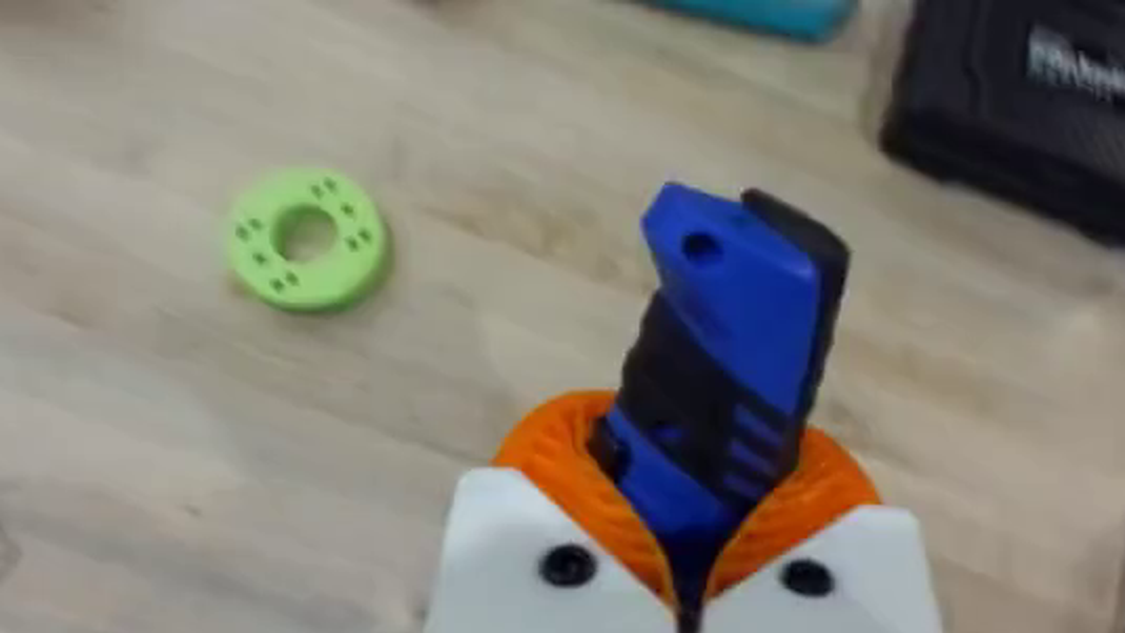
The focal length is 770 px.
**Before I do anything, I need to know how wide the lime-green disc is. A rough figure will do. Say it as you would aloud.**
nine centimetres

